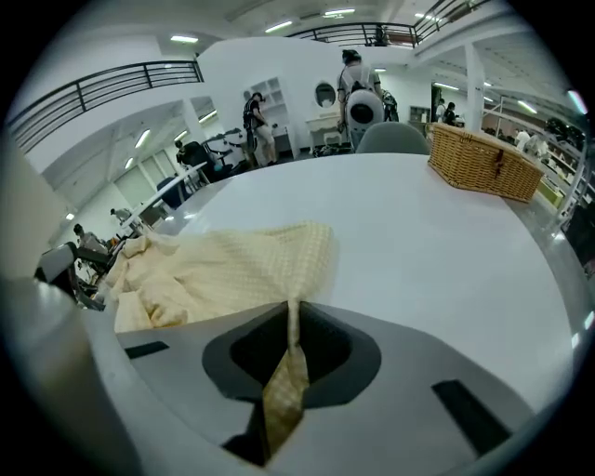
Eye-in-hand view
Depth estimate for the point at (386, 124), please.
Roughly 451 millimetres from the viewpoint.
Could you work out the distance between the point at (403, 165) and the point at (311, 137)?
I get 3334 millimetres.
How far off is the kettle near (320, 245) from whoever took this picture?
The camera can't see the kettle from here.
